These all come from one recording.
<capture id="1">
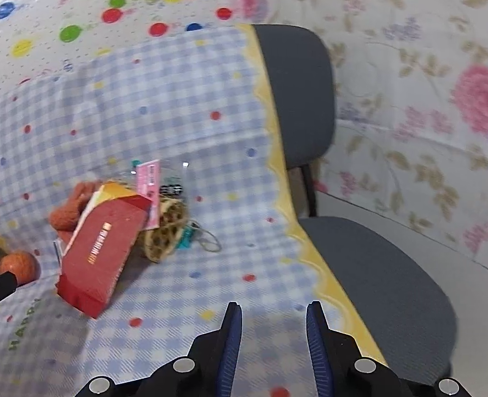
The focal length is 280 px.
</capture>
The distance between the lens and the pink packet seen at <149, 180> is 14.2 in.
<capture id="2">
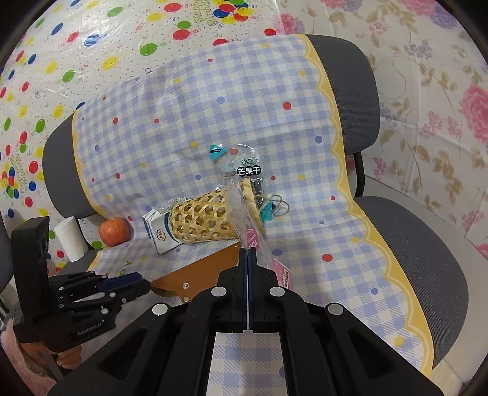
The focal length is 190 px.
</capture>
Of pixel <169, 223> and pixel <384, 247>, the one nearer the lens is pixel <384, 247>.
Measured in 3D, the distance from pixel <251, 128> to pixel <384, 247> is 11.4 in.
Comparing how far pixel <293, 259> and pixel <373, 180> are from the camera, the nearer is pixel <293, 259>.
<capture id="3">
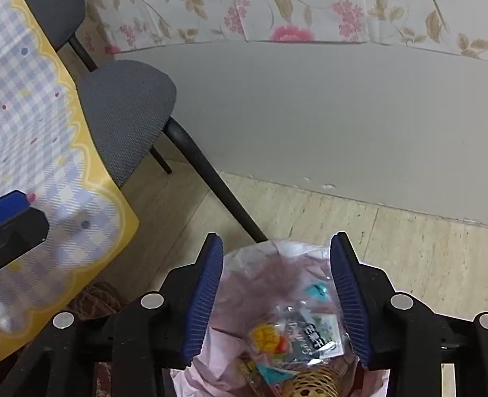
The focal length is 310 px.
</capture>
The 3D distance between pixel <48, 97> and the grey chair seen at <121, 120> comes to 12.6 in.
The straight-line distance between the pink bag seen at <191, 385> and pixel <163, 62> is 24.5 in.
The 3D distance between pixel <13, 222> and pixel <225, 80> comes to 21.3 in.
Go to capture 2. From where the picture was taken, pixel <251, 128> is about 12.2 in away.
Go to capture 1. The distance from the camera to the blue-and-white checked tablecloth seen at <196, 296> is 12.4 in.
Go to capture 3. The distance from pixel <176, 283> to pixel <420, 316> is 2.8 in.
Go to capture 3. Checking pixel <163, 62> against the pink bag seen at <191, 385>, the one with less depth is the pink bag seen at <191, 385>.
